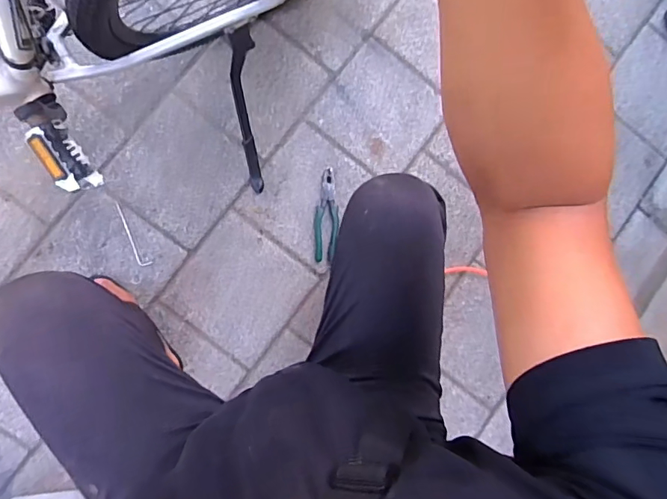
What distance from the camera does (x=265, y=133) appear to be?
102.1 centimetres

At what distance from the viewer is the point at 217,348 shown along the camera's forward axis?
99.7 cm

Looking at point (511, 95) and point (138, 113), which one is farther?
point (138, 113)

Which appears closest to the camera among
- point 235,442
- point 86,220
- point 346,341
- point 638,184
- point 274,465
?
point 274,465

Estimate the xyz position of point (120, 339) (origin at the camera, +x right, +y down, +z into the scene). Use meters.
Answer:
(-0.241, 0.102, 0.533)

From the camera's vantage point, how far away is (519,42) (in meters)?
0.237

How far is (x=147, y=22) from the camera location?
2.525 ft

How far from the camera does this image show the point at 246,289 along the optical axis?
1.012 m

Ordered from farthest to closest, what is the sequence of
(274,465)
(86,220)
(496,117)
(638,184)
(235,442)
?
(638,184), (86,220), (235,442), (274,465), (496,117)

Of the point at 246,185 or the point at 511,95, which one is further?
the point at 246,185

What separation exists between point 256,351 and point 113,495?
1.633ft

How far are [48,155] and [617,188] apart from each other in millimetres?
1178

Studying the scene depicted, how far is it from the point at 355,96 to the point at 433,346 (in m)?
0.659

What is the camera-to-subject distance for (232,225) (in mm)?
1008

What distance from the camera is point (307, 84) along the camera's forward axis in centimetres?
104.1

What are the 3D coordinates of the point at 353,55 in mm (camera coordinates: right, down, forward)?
(45, -438, 1062)

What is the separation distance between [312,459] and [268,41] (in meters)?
0.945

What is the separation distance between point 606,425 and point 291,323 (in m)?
0.813

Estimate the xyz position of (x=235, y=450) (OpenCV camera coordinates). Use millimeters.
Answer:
(-72, 147, 344)

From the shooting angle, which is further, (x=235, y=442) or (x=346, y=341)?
(x=346, y=341)

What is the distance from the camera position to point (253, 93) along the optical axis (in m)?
1.019

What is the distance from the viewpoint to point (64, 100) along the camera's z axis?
969 millimetres

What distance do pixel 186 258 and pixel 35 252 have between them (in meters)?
0.295
